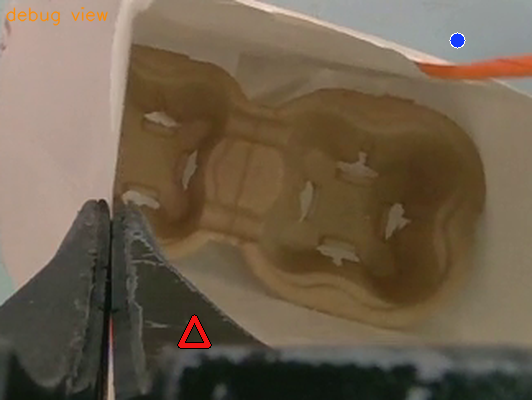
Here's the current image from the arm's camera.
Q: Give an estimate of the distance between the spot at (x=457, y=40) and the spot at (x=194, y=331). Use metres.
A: 0.548 m.
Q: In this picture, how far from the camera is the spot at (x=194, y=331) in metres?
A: 0.083 m.
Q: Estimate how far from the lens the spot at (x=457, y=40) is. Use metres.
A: 0.589 m.
